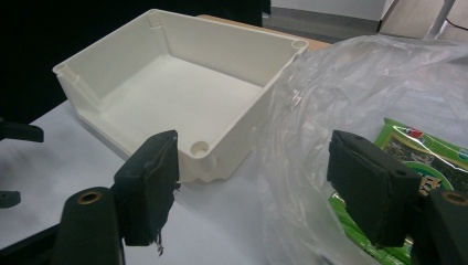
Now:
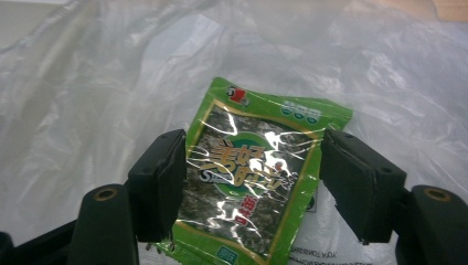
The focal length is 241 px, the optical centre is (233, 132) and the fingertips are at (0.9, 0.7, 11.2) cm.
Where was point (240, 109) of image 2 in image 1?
[416, 145]
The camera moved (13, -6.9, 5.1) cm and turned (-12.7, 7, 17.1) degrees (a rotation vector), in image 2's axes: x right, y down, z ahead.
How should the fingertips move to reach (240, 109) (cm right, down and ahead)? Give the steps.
Match in image 1: (416, 145)
Lens distortion: small
Without the rotation = (416, 145) rotated by (12.7, -7, -17.1) degrees = (367, 45)
Disparity in x = 367 - 240 = 127 px
Pixels from centre = 367 - 233 = 134 px
Depth = (focal length * move right - pixels from centre * move ahead) / disparity = (241 * 13 - 134 * 5.1) / 127 = (3133 - 683.4) / 127 = 2449.6 / 127 = 19.3 cm
Right of the camera = (x - centre x) * depth / focal length = (240 - 233) * 19.3 / 241 = 0.6 cm
Down from the camera = (y - centre y) * depth / focal length = (109 - 132) * 19.3 / 241 = -1.8 cm
Offset = (right, down, depth) - fingertips = (0.6, -1.8, 19.3) - (0.9, 0.7, 11.2) = (-0.3, -2.5, 8.1) cm
Between the fingers? no
